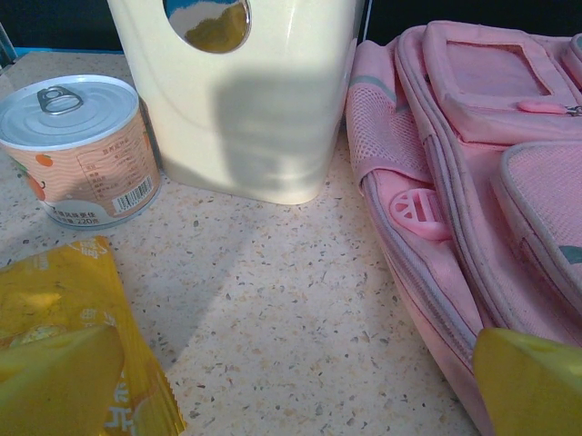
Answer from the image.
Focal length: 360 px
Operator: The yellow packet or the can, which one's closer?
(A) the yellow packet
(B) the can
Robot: A
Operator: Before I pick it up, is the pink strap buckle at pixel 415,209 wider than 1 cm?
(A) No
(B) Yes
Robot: B
